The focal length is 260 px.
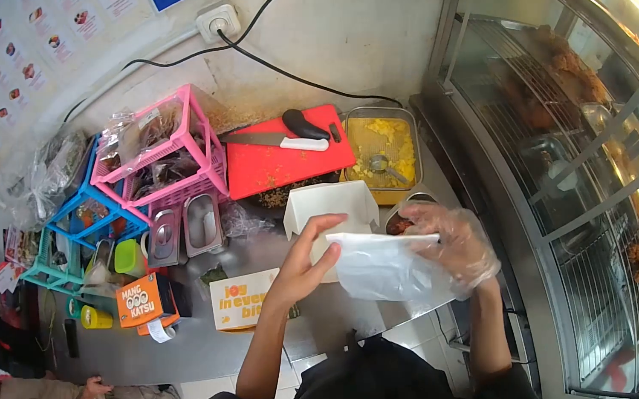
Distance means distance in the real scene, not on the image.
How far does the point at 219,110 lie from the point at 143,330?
26.40 inches

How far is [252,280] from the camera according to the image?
523mm

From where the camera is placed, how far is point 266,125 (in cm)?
86.2

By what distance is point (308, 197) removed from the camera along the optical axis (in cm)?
60.1

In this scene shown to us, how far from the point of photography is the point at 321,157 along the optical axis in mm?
699

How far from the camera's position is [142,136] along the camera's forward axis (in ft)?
1.564

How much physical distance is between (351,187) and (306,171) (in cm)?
14.4

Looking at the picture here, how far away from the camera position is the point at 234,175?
716 mm

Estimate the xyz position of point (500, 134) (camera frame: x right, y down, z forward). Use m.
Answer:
(0.463, -0.176, 0.543)

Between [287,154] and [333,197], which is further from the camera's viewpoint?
[287,154]

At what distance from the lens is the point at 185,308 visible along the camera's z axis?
627 millimetres

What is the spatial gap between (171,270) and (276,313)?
58.7cm

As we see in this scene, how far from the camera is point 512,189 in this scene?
51.0 cm

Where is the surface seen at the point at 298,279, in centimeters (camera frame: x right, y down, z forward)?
(-2.6, 9.7, 30.9)

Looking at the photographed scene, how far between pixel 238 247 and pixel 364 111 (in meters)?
0.595

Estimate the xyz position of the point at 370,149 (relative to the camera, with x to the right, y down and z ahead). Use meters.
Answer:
(0.152, -0.154, 0.777)

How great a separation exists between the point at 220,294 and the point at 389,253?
15.42 inches

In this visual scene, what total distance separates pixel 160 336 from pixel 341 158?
27.85 inches

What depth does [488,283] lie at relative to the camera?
251mm
